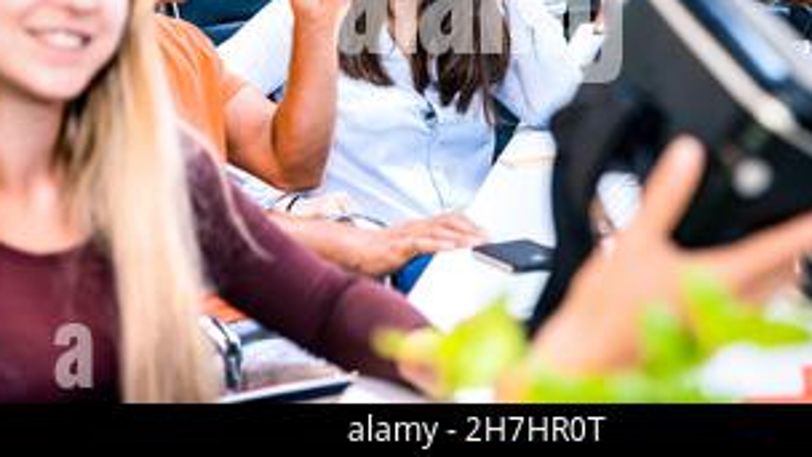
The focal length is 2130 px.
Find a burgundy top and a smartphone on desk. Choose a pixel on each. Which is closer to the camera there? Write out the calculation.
Burgundy top: at (52, 295), depth ≈ 228.1 cm
Smartphone on desk: at (516, 255), depth ≈ 283.1 cm
Depths: 228.1 < 283.1
Answer: burgundy top
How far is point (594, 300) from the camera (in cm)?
172.4
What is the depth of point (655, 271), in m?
1.705
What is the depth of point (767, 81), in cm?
172.6
